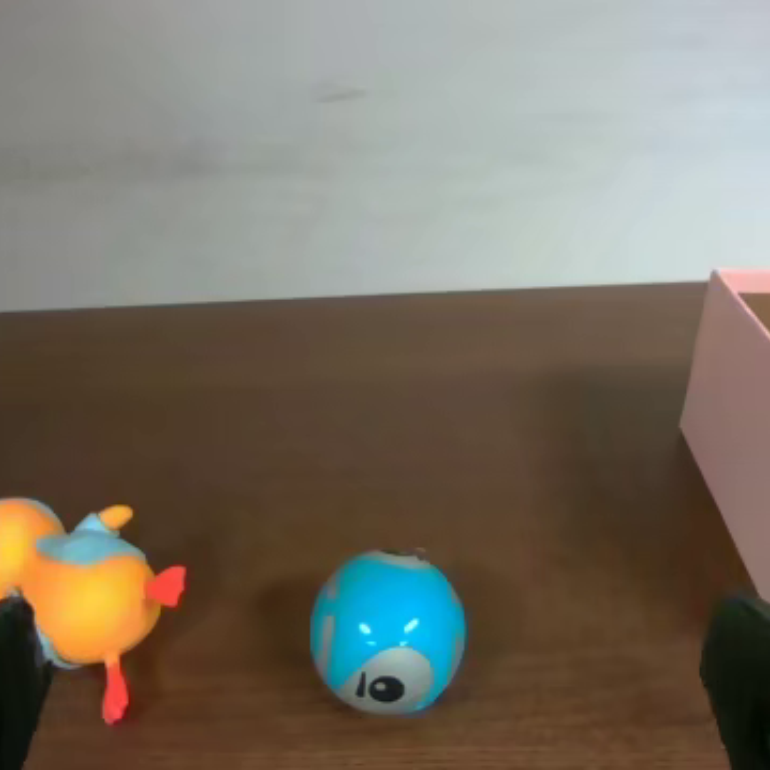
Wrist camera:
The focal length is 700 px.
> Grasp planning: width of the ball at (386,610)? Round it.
Approximately 0.06 m.
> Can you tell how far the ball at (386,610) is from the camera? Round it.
Approximately 0.24 m.
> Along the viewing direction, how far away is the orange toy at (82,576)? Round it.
Approximately 0.27 m.
